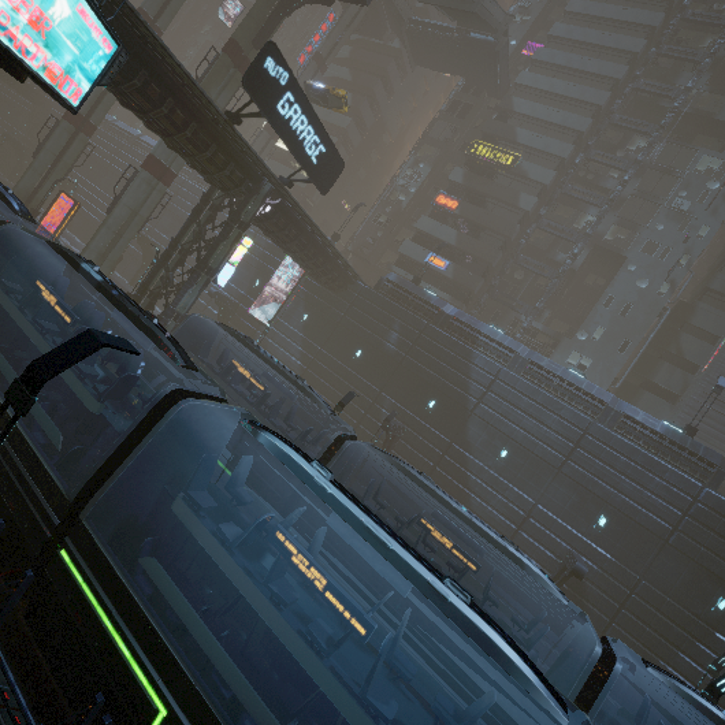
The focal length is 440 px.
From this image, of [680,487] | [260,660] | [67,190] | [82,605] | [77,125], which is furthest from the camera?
[67,190]

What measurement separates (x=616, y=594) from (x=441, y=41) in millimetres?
49134

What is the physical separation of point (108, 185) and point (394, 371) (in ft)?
132

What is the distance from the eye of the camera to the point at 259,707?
616 cm

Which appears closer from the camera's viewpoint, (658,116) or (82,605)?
(82,605)

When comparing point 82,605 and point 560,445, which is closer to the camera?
point 82,605

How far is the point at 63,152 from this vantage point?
103 ft

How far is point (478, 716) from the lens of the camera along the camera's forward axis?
6.66 meters

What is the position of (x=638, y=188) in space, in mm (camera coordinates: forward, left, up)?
(41310, -25522, 16365)

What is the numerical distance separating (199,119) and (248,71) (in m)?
3.23

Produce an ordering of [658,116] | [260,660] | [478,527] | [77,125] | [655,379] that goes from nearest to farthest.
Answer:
1. [260,660]
2. [478,527]
3. [77,125]
4. [655,379]
5. [658,116]

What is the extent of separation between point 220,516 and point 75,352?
16.2 feet

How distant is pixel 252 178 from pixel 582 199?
3286cm

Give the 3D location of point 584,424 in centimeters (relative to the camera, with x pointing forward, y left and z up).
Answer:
(2725, -1323, -363)

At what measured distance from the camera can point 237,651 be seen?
8.35m

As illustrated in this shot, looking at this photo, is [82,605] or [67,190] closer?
[82,605]

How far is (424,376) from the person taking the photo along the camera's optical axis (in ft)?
101

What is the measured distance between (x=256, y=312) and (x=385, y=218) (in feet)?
64.2

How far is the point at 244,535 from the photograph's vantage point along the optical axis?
7.08 metres

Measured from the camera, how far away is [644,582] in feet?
81.7

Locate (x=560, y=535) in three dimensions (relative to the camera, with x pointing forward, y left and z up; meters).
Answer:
(26.51, -11.31, -9.89)

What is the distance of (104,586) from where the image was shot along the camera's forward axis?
23.4ft

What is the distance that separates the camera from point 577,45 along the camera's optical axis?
4312 cm
